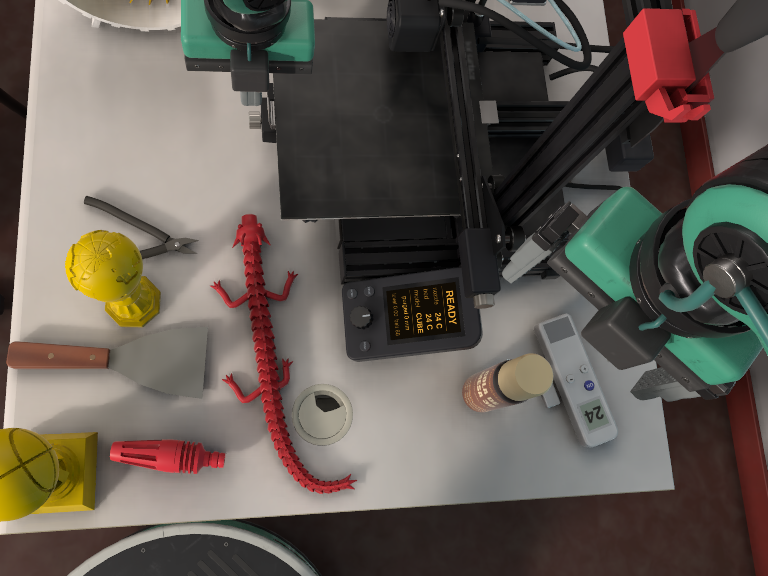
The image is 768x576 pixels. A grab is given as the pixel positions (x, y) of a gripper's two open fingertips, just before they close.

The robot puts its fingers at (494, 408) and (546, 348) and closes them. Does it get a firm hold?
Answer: Yes

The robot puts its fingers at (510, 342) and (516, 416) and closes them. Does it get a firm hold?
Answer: Yes

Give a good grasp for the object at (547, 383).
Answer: [[509, 349], [532, 409]]

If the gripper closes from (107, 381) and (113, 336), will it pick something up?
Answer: Yes

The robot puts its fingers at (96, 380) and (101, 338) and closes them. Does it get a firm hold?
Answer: Yes

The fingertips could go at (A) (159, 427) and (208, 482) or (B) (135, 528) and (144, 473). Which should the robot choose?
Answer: A

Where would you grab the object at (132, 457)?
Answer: [[166, 482], [174, 429]]

